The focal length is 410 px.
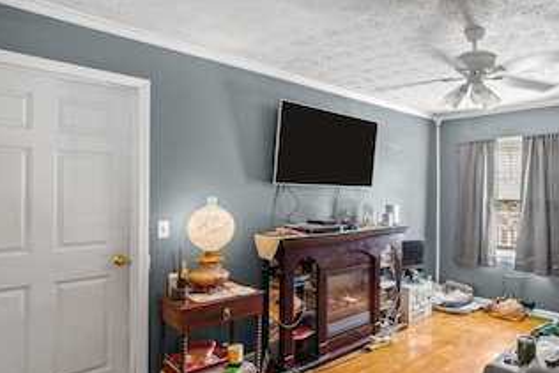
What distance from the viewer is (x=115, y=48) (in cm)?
287

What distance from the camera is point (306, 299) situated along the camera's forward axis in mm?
3349

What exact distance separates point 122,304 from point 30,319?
1.55 ft

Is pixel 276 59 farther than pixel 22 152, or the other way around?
pixel 276 59

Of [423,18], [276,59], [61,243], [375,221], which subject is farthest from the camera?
[375,221]

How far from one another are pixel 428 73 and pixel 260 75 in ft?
4.69

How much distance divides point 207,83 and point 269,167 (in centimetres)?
81

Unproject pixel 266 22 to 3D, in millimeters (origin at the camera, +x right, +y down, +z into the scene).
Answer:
(-38, -1006, 2578)

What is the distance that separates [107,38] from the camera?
2846 mm

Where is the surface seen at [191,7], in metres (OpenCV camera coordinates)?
(-0.45, -1.01, 2.49)

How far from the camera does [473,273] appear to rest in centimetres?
469

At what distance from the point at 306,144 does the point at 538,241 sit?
2.78 meters

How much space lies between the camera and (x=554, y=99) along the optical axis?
152 inches

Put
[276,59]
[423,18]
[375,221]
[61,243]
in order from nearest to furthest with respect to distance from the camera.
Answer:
[423,18] < [61,243] < [276,59] < [375,221]

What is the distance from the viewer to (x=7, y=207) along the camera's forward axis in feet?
8.51

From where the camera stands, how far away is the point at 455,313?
14.1 feet

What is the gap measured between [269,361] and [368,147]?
7.07ft

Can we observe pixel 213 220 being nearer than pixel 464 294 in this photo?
Yes

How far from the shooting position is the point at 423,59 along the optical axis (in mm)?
3006

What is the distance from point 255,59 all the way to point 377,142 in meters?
1.76

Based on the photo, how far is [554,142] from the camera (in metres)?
3.90

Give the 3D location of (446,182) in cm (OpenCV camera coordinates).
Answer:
(226, -4, 503)

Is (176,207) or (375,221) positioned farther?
(375,221)
